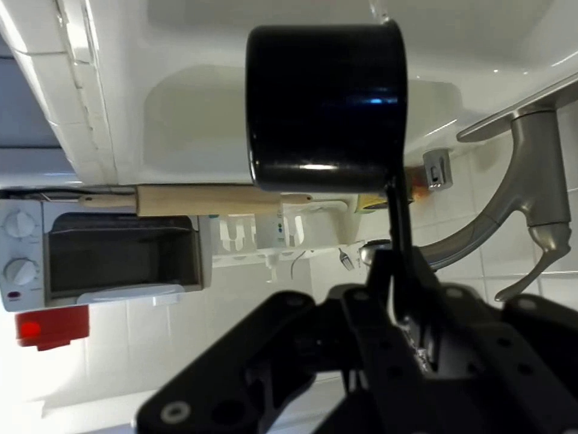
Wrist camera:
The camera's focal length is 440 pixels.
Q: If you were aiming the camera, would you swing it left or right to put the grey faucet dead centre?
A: Right.
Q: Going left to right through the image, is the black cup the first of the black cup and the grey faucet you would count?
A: Yes.
